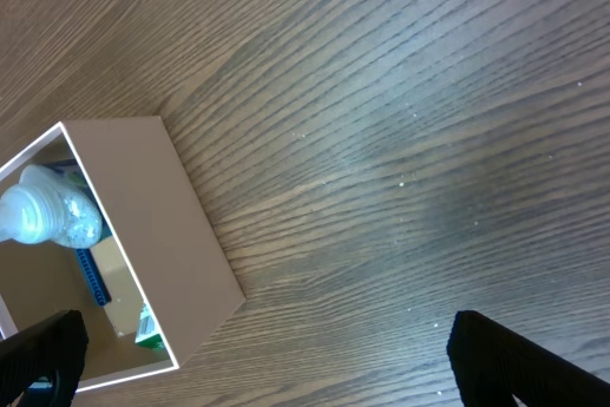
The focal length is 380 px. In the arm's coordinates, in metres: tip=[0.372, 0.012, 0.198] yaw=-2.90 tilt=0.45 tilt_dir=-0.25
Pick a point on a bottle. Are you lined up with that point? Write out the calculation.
Bottle: pixel (44, 211)
Going straight down, the gripper lands at: (373, 183)
Offset right in the image ~ -0.197 m
Offset up in the image ~ -0.014 m
Image right, in the arm's axes = (cos(yaw), sin(yaw)) = (cos(-2.90), sin(-2.90)) = (-0.971, -0.239)
Image up, in the arm's axes = (-sin(yaw), cos(yaw)) = (0.239, -0.971)
Move = offset right * image right + offset up * image up = -0.197 * (-0.971, -0.239) + (-0.014) * (0.239, -0.971) = (0.188, 0.061) m
Goal = tip + move = (0.372, 0.012) + (0.188, 0.061) = (0.560, 0.073) m
Distance to move = sqrt(0.188**2 + 0.061**2) = 0.198 m
Lined up (within 0.02 m)? 0.198 >= 0.02, so no
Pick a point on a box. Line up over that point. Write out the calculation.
Box: pixel (27, 275)
Going straight down, the gripper lands at: (373, 183)
Offset right in the image ~ -0.317 m
Offset up in the image ~ -0.109 m
Image right, in the arm's axes = (cos(yaw), sin(yaw)) = (cos(-2.90), sin(-2.90)) = (-0.971, -0.239)
Image up, in the arm's axes = (-sin(yaw), cos(yaw)) = (0.239, -0.971)
Move = offset right * image right + offset up * image up = -0.317 * (-0.971, -0.239) + (-0.109) * (0.239, -0.971) = (0.282, 0.182) m
Goal = tip + move = (0.372, 0.012) + (0.282, 0.182) = (0.654, 0.194) m
Distance to move = sqrt(0.282**2 + 0.182**2) = 0.336 m
Lined up already (within 0.02 m)? 0.336 >= 0.02, so no
